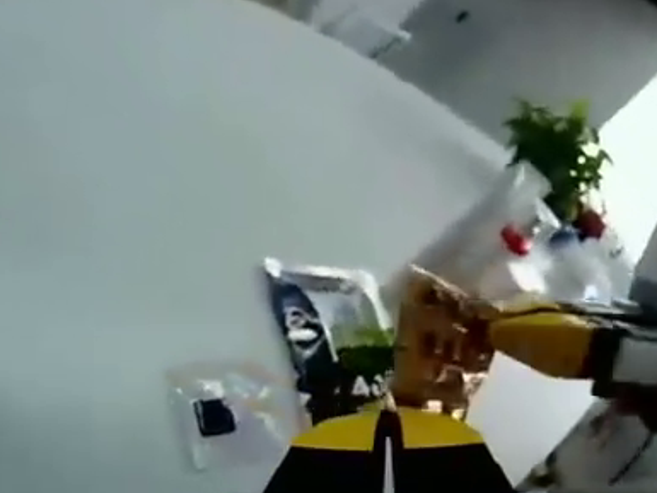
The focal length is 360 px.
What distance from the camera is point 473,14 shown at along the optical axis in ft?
8.188

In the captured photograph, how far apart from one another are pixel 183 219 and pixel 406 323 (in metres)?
0.208

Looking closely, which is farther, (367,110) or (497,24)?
(497,24)

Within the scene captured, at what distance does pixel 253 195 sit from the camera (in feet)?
1.125

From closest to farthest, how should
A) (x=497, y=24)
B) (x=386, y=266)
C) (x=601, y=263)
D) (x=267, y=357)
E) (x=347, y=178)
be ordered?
(x=267, y=357) < (x=386, y=266) < (x=347, y=178) < (x=601, y=263) < (x=497, y=24)

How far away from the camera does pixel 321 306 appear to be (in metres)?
0.295

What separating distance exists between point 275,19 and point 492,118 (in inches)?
86.29

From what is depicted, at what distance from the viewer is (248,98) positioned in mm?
462

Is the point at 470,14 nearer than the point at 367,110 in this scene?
No

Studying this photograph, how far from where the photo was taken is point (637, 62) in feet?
5.209

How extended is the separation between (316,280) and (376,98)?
0.644m

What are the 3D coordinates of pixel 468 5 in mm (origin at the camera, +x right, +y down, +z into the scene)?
(1163, -2163, 2517)

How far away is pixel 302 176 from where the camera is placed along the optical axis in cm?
41.2

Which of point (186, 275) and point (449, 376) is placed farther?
point (186, 275)

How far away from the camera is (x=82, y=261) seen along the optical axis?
0.201m

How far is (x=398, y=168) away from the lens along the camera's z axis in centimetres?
59.8

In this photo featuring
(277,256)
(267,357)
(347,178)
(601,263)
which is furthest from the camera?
(601,263)

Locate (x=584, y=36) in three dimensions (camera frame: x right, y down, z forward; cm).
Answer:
(184.6, -161.8, 185.9)

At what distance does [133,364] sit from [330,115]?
50.5 cm

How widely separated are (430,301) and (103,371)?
182 millimetres

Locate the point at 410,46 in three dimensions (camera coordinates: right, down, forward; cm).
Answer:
(71.5, -188.1, 296.2)

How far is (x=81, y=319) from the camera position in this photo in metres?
0.179

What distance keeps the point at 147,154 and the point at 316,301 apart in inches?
7.98
